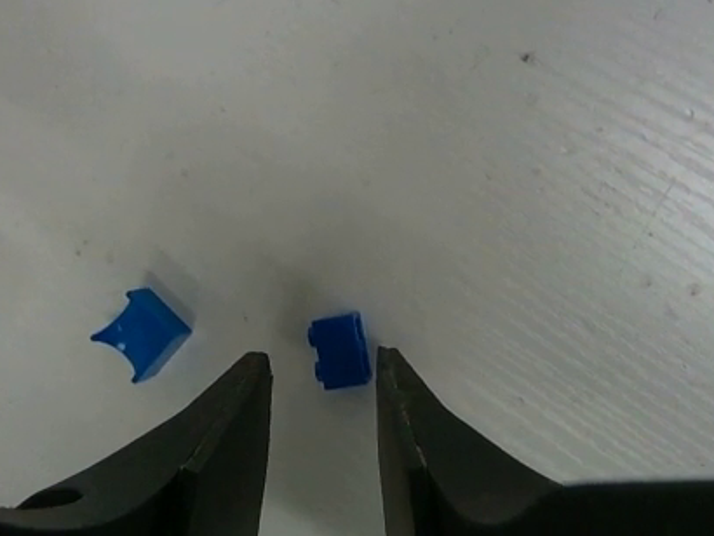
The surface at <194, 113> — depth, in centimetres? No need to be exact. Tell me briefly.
The camera is separated from the surface at <194, 113> by 16 cm.

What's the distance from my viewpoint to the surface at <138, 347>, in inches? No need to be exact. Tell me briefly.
Measured from the camera, the surface at <138, 347> is 6 in away.

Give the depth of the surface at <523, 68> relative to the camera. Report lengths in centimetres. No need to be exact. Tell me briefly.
The range from the camera to the surface at <523, 68> is 15 cm.

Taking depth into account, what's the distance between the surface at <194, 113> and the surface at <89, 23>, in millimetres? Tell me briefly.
As the crow flies, the surface at <194, 113> to the surface at <89, 23> is 35 mm.

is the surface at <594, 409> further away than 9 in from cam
no

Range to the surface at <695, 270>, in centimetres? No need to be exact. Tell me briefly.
The surface at <695, 270> is at a depth of 14 cm.

